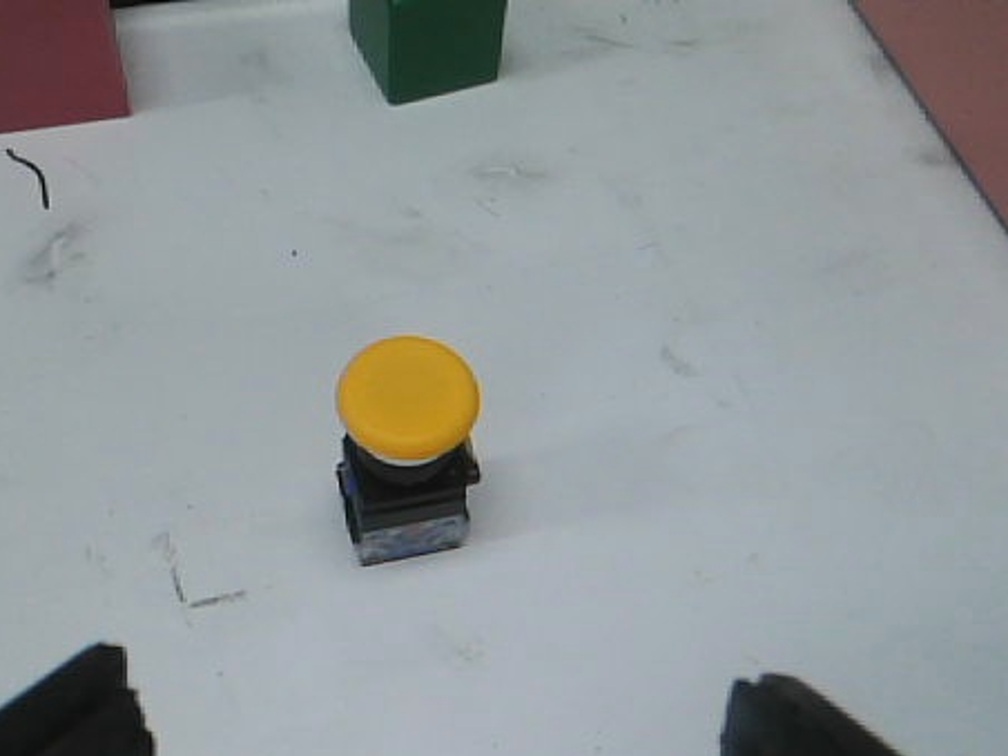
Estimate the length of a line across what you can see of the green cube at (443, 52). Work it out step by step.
True size ≈ 5.7 cm
Edges: (360, 52), (500, 52)
Apparent size = 500 − 360 = 140 px
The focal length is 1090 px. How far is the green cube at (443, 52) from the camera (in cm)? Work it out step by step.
Depth = focal length × true size ÷ apparent size = 1090 × 5.7 ÷ 140 = 44.4 cm
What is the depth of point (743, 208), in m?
0.428
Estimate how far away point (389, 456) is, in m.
0.285
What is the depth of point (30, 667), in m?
0.321
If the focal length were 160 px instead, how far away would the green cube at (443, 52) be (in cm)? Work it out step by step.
Depth = focal length × true size ÷ apparent size = 160 × 5.7 ÷ 140 = 6.5 cm
